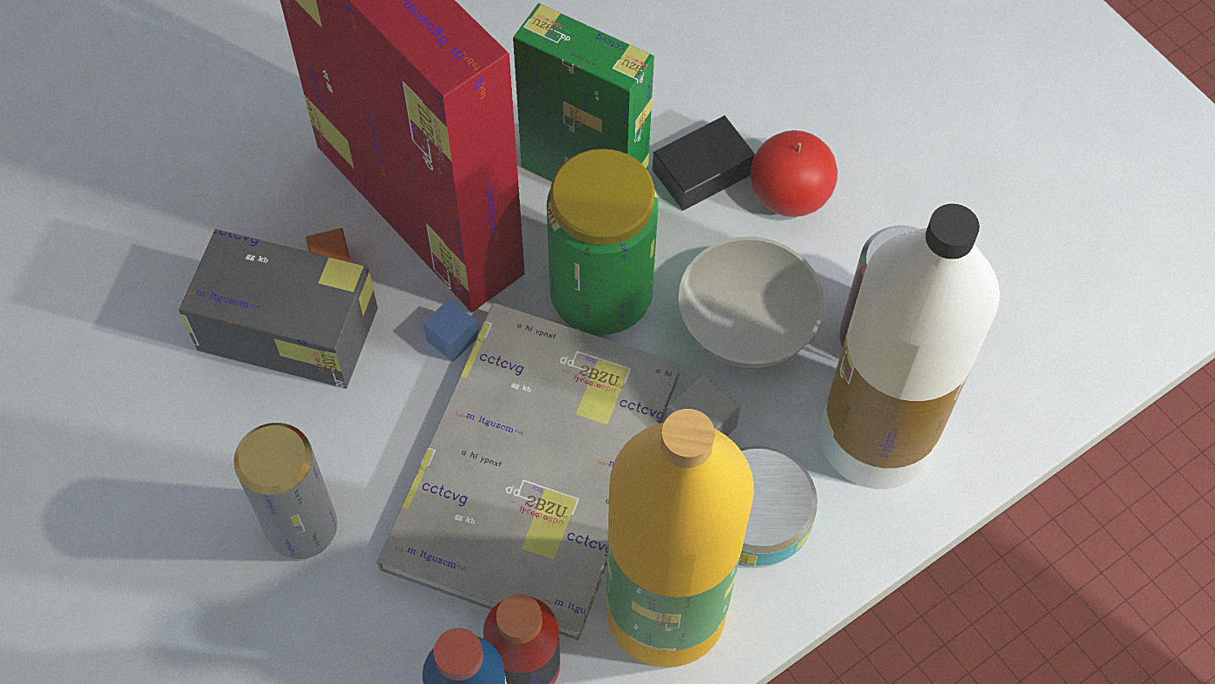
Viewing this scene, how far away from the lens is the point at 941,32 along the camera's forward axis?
1.47 meters

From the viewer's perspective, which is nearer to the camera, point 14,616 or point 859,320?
point 859,320

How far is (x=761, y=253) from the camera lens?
132.7cm

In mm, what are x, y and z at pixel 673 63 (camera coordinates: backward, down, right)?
(-1450, -241, 57)

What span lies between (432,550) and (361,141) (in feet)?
1.05

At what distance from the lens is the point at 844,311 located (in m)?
1.30

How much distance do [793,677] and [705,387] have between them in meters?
0.81

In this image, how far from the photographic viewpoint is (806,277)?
51.70 inches

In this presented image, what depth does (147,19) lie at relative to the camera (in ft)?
4.82

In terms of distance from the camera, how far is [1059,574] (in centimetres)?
203.9

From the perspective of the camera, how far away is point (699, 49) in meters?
1.46

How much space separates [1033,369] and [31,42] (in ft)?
2.93

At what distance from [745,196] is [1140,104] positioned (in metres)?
0.36

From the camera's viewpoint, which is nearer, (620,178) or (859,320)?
(859,320)

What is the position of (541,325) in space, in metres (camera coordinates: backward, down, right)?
(-1.309, -0.013, -0.051)

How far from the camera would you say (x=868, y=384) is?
3.732ft

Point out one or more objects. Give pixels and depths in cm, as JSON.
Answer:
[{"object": "block", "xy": [450, 330], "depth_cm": 129.5}, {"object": "box", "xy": [419, 128], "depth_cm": 115.5}]

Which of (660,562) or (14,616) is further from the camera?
(14,616)
